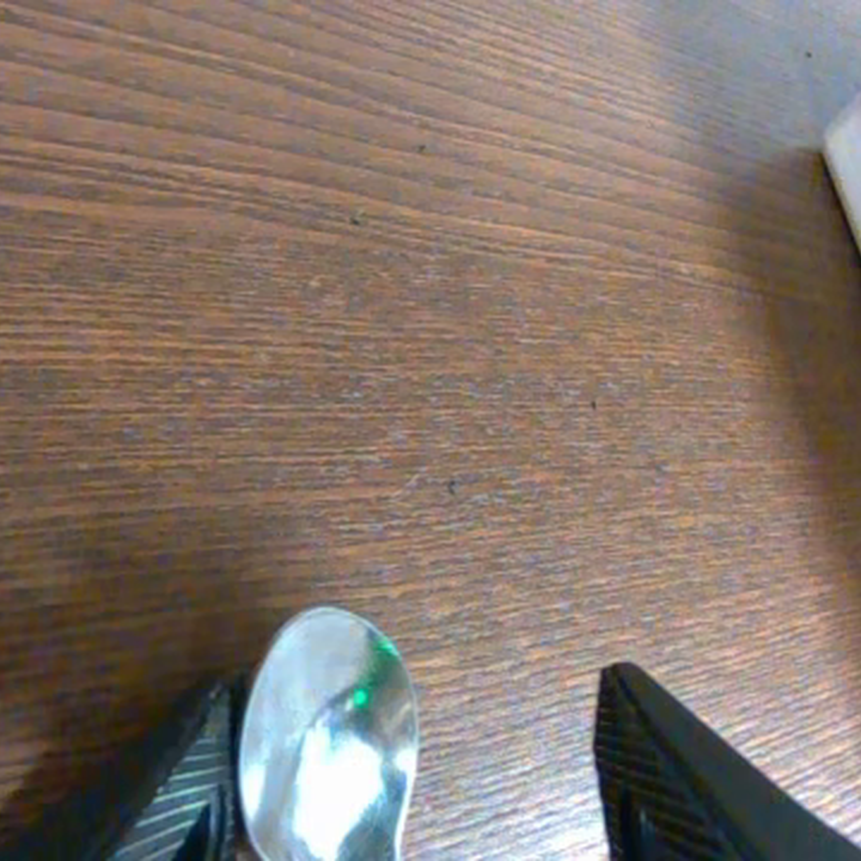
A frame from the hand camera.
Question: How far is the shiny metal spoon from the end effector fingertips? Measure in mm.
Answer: 13 millimeters

